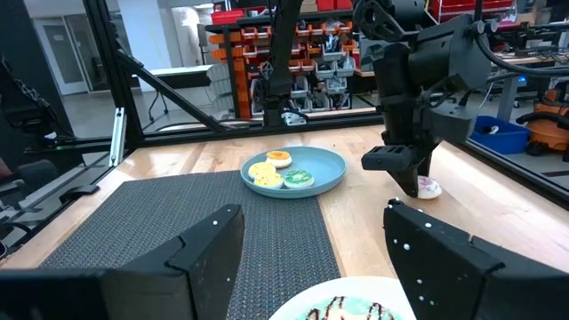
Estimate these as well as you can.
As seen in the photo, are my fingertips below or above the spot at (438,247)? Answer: above
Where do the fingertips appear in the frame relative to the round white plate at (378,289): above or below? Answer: above
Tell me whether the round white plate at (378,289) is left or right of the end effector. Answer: right
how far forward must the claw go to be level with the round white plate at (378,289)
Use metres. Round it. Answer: 0.10m
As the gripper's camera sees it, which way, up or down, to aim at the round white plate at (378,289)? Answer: down
